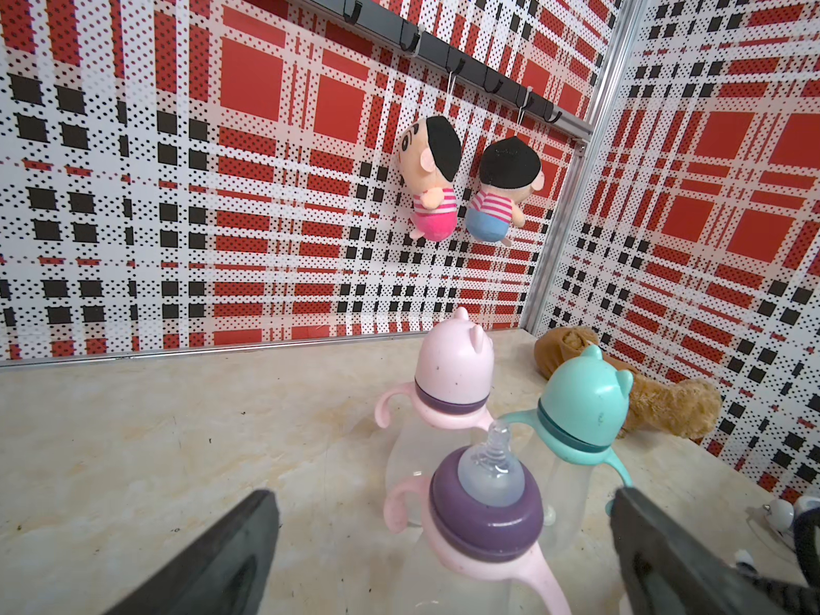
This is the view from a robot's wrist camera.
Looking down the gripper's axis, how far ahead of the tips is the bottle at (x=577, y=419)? Estimated 15.8 cm.
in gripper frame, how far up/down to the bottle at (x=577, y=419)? Shift 12.0 cm down.
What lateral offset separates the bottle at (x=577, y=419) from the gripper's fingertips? 11.2 cm right, approximately.
